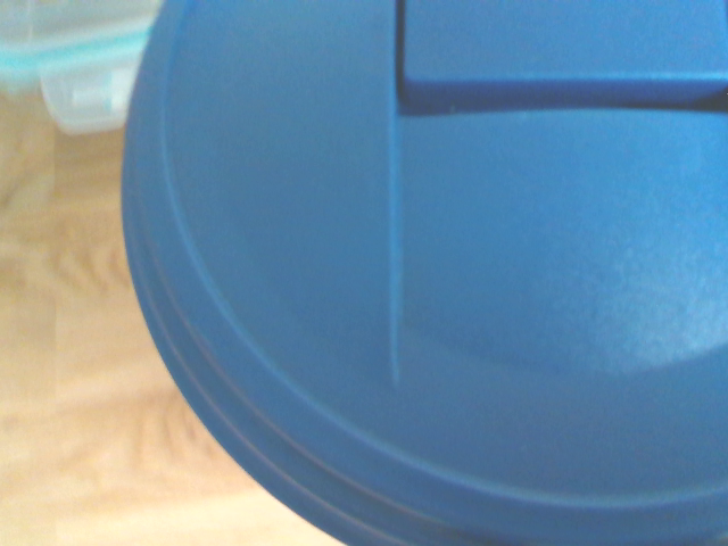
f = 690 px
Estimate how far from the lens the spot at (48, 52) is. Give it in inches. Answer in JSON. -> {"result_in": 11.2}
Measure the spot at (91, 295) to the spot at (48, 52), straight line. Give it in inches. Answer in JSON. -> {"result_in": 4.1}
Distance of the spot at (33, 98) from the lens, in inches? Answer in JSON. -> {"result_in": 13.7}
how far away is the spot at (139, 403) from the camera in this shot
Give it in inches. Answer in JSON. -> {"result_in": 11.6}
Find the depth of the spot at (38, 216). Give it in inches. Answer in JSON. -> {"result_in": 12.8}
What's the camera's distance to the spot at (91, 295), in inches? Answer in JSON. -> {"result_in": 12.2}
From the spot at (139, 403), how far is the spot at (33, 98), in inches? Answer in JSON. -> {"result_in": 6.6}
